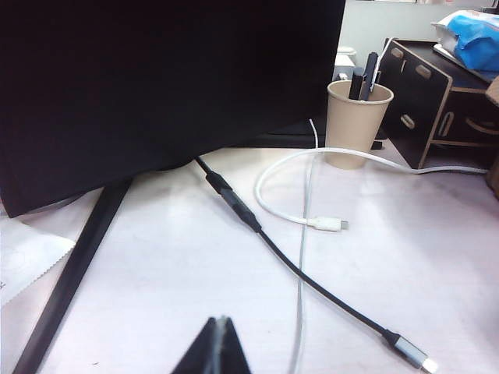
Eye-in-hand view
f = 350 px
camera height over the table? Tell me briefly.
The camera is at 22.8 centimeters.
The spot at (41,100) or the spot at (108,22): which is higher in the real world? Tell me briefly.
It's the spot at (108,22).
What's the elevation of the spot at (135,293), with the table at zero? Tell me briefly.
Its height is 0.0 centimeters.
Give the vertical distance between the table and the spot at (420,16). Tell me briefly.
Its height is 14.4 centimeters.
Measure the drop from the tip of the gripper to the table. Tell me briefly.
I'd estimate 14.3 centimeters.
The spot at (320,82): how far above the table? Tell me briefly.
It's 9.6 centimeters up.
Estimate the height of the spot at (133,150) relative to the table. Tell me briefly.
Its height is 7.0 centimeters.
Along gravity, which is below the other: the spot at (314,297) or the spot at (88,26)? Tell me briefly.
It's the spot at (314,297).
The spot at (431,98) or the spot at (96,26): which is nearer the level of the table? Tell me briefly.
It's the spot at (431,98).
